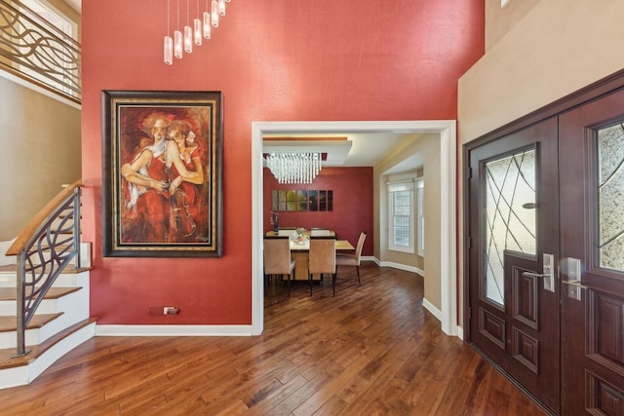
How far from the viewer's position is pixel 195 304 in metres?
2.62

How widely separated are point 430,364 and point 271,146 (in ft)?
12.7

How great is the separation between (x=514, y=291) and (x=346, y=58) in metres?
2.66

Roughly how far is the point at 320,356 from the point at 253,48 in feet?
10.5

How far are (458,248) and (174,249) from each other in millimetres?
3025

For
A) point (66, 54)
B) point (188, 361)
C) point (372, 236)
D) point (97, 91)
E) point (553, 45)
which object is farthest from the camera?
point (372, 236)

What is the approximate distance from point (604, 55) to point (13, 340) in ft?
15.0

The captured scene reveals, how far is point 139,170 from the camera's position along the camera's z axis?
2564 millimetres

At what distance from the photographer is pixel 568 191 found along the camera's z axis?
151cm

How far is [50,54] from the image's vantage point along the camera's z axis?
3.85m

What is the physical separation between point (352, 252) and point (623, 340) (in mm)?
5666

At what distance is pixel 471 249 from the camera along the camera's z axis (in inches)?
94.1

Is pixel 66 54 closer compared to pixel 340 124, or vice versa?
pixel 340 124

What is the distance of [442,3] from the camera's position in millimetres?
2605

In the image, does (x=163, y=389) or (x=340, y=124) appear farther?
(x=340, y=124)

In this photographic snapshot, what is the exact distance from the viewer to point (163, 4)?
2.61 m

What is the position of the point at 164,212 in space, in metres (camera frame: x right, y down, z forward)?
(-1.56, 0.05, 2.57)

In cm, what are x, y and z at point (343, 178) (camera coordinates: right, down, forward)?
(90, -83, 693)

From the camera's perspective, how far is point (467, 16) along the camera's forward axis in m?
2.59

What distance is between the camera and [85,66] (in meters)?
2.59

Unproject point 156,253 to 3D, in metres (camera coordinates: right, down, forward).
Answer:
(-1.66, 0.49, 2.59)

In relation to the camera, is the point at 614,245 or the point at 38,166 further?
the point at 38,166

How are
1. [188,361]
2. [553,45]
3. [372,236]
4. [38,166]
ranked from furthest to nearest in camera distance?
[372,236] > [38,166] > [188,361] > [553,45]
